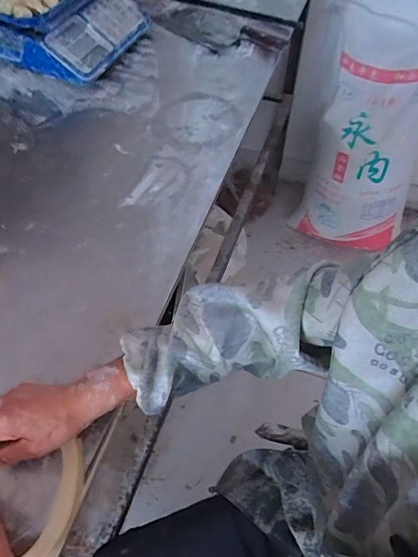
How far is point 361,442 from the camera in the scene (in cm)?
40.8

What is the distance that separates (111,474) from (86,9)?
1044mm

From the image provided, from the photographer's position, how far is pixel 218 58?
35.95 inches

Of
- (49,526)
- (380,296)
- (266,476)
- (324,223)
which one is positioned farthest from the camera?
(324,223)

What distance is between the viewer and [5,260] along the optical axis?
0.65 m

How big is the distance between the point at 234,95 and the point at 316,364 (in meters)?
0.61

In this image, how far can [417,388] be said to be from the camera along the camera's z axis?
0.984 feet

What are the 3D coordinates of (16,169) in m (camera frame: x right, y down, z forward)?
(-0.333, -0.187, 0.760)

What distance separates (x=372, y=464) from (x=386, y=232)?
4.810ft

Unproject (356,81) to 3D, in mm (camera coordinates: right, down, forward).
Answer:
(436, -578, 1295)

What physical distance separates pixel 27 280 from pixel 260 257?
1111 millimetres

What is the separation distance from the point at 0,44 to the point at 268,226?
3.561 ft

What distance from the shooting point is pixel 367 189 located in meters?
1.46

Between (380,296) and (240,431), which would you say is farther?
(240,431)

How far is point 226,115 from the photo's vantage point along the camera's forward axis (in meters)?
0.83

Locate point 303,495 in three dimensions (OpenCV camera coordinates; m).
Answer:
(0.132, 0.304, 0.566)

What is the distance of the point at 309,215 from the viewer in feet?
5.21

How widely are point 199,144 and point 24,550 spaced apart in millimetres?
655

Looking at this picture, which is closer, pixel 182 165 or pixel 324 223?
pixel 182 165

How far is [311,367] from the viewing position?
1.413 ft

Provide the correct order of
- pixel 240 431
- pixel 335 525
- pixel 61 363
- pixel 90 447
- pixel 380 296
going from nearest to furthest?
pixel 380 296 < pixel 335 525 < pixel 90 447 < pixel 61 363 < pixel 240 431

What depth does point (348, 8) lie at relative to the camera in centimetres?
114.2
